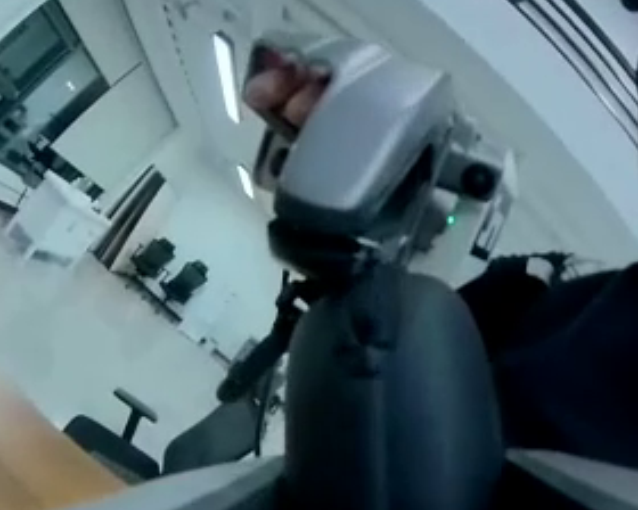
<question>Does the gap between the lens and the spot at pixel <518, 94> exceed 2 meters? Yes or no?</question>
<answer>no</answer>
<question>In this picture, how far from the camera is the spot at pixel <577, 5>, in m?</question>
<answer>Close to 1.471 meters.</answer>
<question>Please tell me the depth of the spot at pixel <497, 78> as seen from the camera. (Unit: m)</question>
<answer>1.242 meters.</answer>
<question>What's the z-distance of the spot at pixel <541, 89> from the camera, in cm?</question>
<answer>That's 121.1 centimeters.</answer>
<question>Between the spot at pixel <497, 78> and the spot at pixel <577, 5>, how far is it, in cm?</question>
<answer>Just about 111.2 centimeters.</answer>
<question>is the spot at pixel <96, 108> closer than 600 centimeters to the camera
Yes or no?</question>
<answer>yes</answer>
